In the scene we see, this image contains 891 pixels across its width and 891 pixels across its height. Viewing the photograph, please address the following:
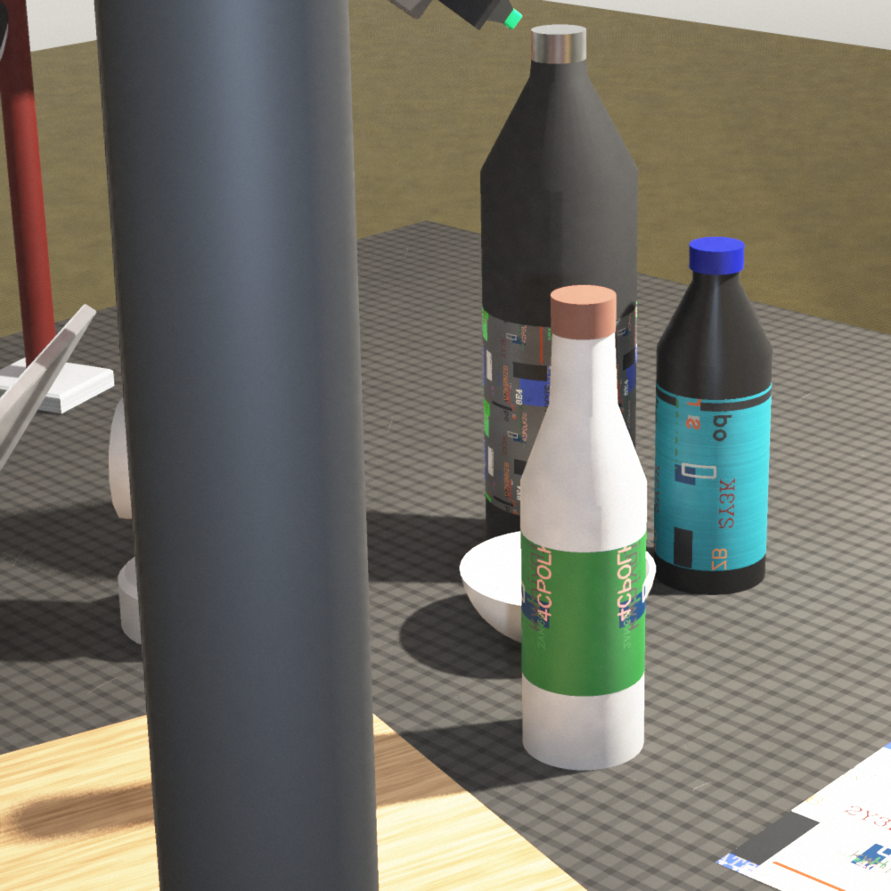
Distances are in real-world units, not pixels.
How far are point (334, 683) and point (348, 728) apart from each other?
15 millimetres

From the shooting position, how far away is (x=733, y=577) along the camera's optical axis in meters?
1.251

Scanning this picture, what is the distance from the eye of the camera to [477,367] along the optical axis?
1.636 metres

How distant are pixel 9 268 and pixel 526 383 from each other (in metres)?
2.981

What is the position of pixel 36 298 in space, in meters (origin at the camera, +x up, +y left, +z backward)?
(0.104, 0.289, -1.562)

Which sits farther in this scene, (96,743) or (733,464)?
(733,464)

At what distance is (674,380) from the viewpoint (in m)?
1.219

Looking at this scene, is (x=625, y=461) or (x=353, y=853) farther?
(x=625, y=461)

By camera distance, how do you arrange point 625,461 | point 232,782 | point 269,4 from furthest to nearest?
1. point 625,461
2. point 232,782
3. point 269,4

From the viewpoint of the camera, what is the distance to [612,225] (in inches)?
47.50

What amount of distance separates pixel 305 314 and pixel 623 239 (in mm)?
729

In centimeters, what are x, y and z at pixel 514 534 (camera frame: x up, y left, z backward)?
(-5.0, -3.9, -124.4)

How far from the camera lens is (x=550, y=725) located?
106.6 centimetres

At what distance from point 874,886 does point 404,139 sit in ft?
13.555

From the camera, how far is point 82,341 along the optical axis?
171.4cm

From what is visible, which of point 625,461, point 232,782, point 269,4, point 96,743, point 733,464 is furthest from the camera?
point 733,464

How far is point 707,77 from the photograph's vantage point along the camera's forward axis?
18.275 ft

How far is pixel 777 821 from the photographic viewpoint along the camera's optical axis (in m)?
1.019

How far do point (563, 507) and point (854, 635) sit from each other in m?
0.256

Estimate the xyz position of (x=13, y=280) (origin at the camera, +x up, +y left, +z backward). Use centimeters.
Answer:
(30.0, 78.3, -400.4)

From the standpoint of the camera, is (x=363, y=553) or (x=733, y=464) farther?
(x=733, y=464)

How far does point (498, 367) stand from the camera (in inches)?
49.00

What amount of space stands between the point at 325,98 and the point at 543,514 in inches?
21.72
